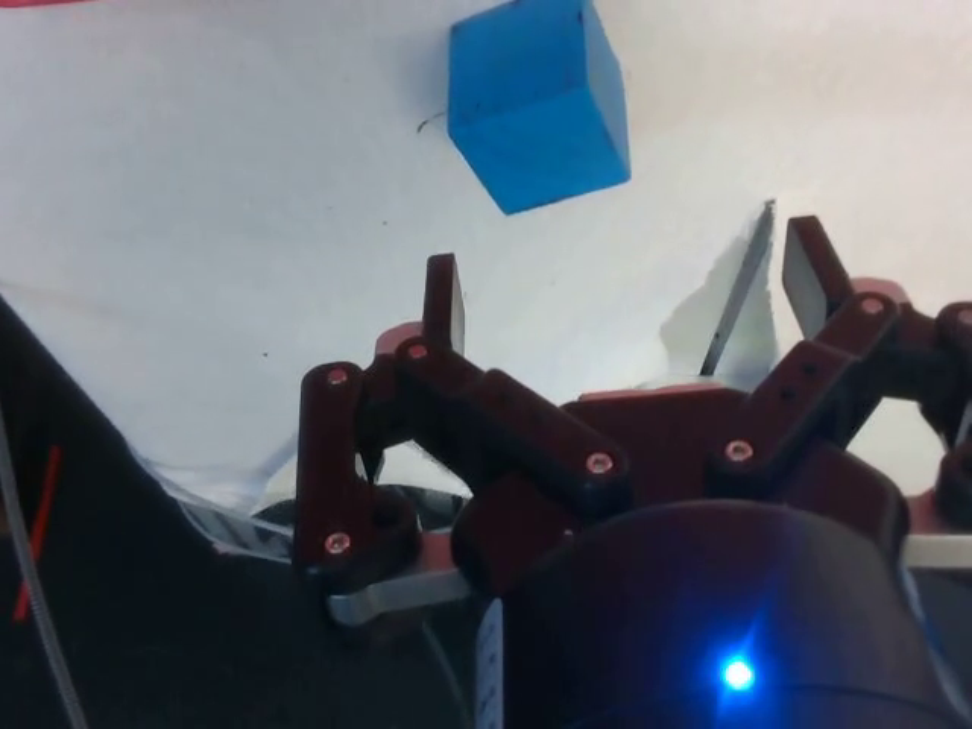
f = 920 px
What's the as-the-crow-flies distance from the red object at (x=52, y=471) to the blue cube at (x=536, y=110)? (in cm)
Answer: Somewhere around 82.3 cm.
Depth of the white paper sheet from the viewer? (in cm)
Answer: Somewhere near 41.9 cm.
